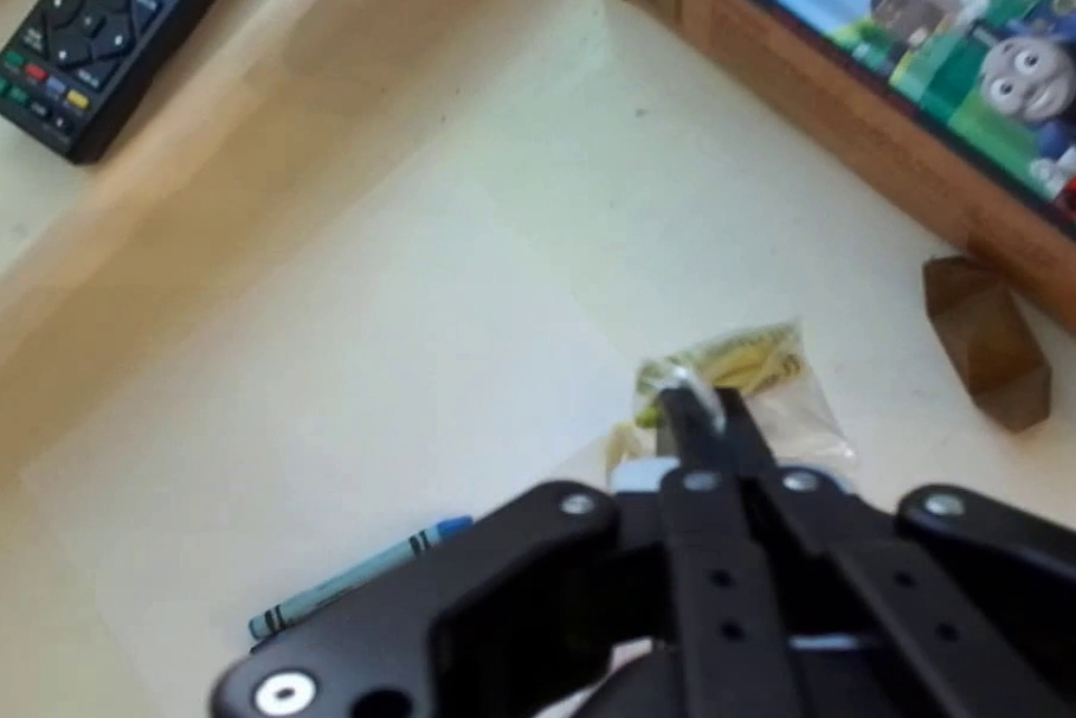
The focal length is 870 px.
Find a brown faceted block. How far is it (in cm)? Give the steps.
Position in the image: (987, 344)
Endpoints: (945, 257), (1032, 426)
Apparent size = sqrt((1032 - 945)^2 + (426 - 257)^2) = 190 px
True size ≈ 6.3 cm
Depth = focal length * true size / apparent size = 870 * 6.3 / 190 = 28.8 cm
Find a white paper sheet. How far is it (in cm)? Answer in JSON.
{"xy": [295, 397], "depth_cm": 34.4}
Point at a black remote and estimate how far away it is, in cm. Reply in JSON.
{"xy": [94, 37], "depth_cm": 28.1}
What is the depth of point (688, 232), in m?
0.335
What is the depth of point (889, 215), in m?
0.324
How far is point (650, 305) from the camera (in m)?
0.332
